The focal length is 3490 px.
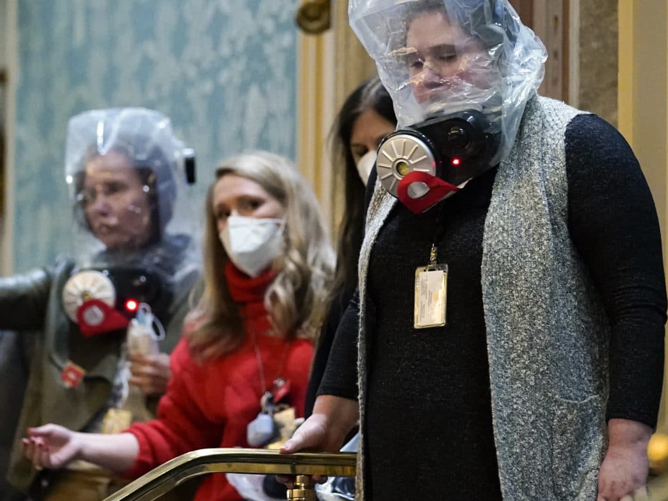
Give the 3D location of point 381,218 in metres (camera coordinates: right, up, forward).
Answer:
(0.08, 0.05, 5.68)

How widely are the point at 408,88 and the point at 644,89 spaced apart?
76.7 inches

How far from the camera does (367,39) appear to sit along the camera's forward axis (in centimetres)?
575

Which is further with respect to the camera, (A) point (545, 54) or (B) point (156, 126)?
(B) point (156, 126)

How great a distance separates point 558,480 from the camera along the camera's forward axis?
514 cm

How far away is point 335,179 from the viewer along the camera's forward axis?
6985 mm

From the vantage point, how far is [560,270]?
5299 millimetres

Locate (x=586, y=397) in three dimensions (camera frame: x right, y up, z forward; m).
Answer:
(0.38, -0.22, 5.26)

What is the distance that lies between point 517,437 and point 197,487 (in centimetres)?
208

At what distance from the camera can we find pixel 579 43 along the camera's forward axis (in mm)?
7855

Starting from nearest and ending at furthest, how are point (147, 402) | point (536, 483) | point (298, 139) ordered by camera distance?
point (536, 483)
point (147, 402)
point (298, 139)

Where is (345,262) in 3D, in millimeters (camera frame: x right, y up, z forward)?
(22, -22, 6544)

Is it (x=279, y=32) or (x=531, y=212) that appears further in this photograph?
(x=279, y=32)

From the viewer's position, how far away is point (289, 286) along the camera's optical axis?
7.26m

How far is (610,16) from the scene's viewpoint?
7863mm

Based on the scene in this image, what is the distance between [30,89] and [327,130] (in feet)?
14.5

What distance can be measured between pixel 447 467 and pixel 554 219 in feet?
1.37

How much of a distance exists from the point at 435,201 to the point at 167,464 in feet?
3.42

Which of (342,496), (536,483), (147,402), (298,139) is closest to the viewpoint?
(536,483)

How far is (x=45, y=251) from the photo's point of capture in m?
13.3

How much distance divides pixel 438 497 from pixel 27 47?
916 centimetres

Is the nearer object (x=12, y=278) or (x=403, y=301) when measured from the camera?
(x=403, y=301)

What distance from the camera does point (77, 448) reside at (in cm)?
735
